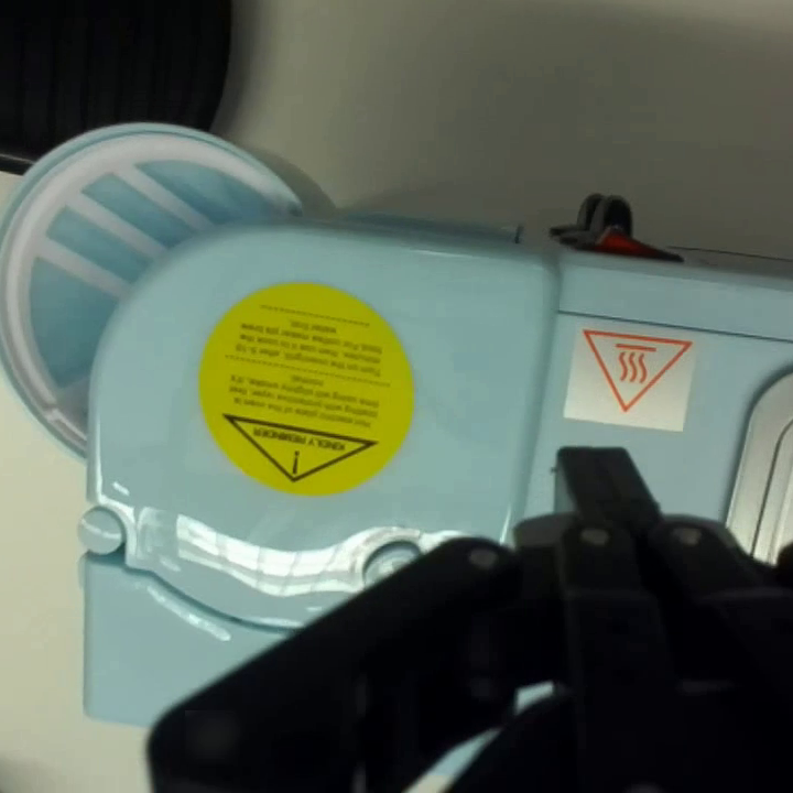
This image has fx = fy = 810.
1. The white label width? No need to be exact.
~35 millimeters.
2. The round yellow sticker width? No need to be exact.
~65 millimeters.
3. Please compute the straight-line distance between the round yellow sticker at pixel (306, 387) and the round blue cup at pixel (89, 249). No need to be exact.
~96 millimeters.
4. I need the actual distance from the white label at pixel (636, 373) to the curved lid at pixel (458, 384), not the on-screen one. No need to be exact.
~52 millimeters.
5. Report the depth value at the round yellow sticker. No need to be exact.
~239 millimeters.
